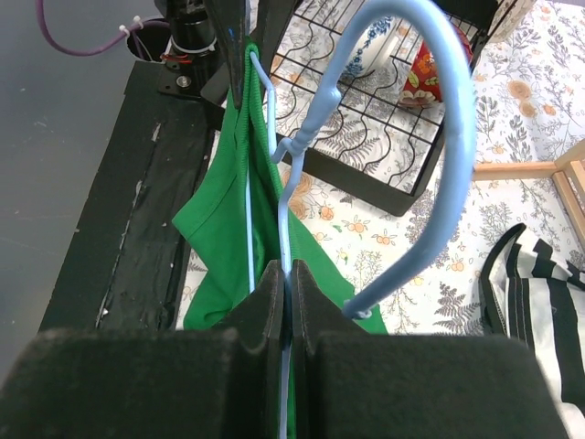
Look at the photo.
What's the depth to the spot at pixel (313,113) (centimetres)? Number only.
10.2
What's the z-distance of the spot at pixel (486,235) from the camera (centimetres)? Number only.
46.1
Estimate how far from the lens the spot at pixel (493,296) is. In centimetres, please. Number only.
39.8
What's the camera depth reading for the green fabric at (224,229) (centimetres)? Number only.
31.4
